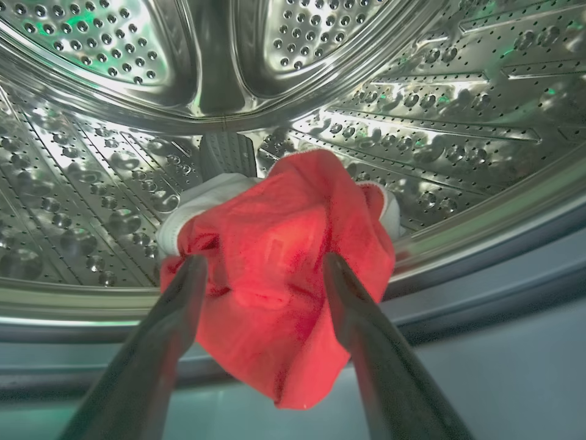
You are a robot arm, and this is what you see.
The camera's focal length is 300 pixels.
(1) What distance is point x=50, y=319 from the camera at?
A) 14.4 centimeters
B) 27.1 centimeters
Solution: A) 14.4 centimeters
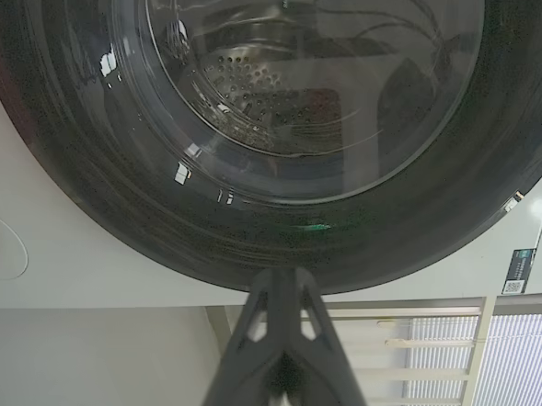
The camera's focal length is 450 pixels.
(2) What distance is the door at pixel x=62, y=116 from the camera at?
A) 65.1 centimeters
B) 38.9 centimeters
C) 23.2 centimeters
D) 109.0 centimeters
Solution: B) 38.9 centimeters
